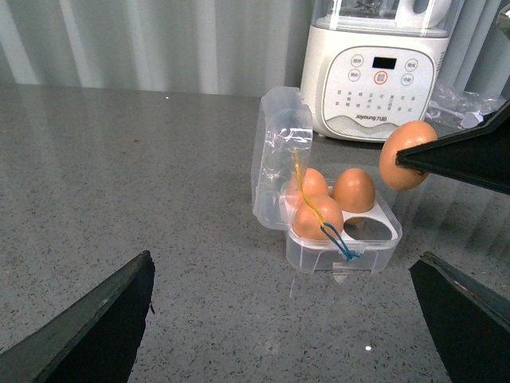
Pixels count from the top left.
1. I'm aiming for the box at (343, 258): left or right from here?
right
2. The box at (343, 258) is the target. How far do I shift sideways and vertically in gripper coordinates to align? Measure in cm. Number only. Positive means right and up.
[6.7, -11.2]
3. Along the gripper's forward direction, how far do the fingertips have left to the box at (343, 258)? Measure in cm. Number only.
13.0
